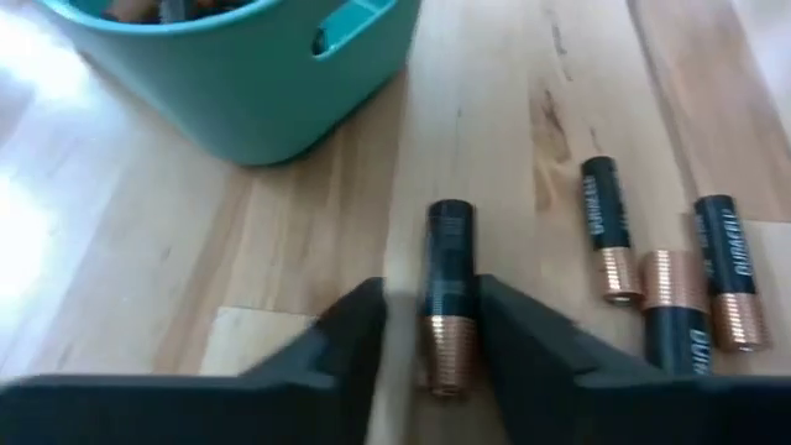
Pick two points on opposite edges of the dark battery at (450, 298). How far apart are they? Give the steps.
True span ≈ 1.1 cm
Edge pixels: (425, 298), (477, 298)
Span in pixels = 477 - 425 = 52 px
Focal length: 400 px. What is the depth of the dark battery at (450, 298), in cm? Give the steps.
Distance = focal length * true span / span in pixels = 400 * 1.1 / 52 = 8.5 cm
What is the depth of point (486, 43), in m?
0.118
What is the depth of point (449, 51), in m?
0.117
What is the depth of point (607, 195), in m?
0.092
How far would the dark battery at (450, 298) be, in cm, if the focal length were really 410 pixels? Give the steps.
Distance = focal length * true span / span in pixels = 410 * 1.1 / 52 = 8.7 cm
